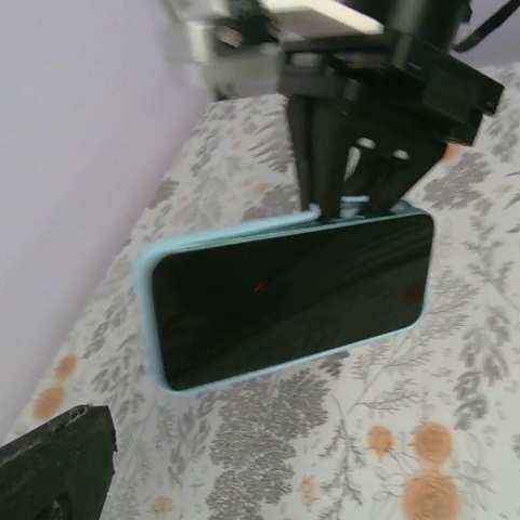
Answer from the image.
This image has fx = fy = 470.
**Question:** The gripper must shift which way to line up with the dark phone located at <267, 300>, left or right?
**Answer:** Left.

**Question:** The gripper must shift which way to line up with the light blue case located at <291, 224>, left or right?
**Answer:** Left.

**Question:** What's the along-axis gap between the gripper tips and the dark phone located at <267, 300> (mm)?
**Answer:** 117 mm.

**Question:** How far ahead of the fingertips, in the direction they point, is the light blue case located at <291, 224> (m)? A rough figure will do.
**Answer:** 0.13 m.

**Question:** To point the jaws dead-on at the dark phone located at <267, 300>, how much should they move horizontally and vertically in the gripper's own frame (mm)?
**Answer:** Left by 29 mm, down by 38 mm.

